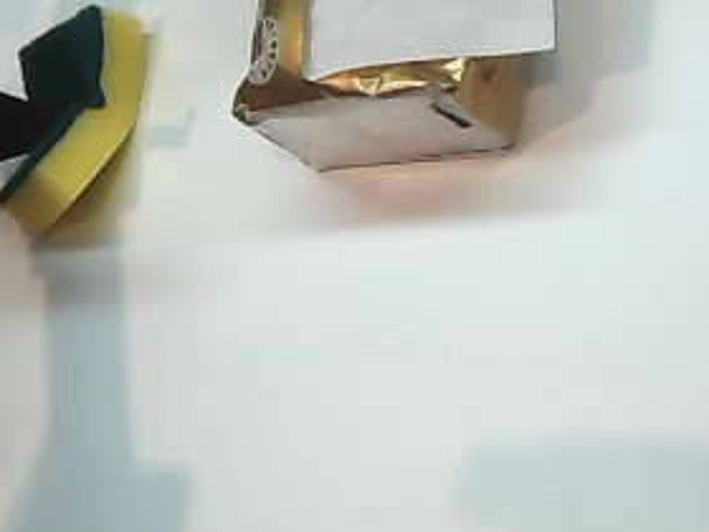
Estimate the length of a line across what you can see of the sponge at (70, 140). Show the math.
Physical size ~ 10.6 cm
Opposite edges: (58, 215), (92, 5)
Size in pixels = sqrt((92 - 58)**2 + (215 - 5)**2) = 213 px
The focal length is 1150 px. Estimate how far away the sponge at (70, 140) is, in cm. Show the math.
Depth = focal length * physical size / size in pixels = 1150 * 10.6 / 213 = 57.2 cm
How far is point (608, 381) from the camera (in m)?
0.370
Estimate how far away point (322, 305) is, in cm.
46.0
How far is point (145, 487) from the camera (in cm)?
51.0
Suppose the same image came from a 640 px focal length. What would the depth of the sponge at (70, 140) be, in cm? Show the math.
Depth = focal length * physical size / size in pixels = 640 * 10.6 / 213 = 31.8 cm
